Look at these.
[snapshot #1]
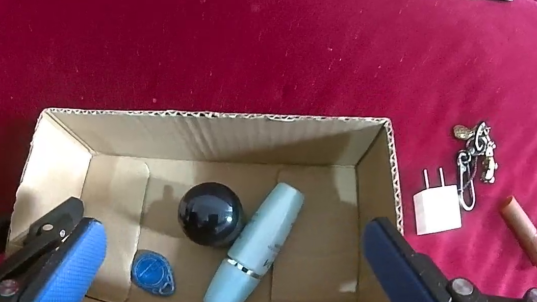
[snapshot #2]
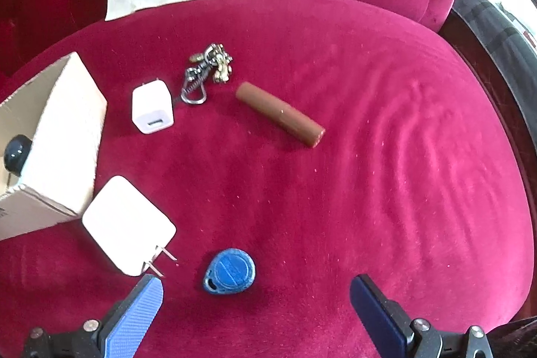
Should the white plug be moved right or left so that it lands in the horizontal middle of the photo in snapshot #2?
Right.
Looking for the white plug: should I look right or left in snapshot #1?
Right.
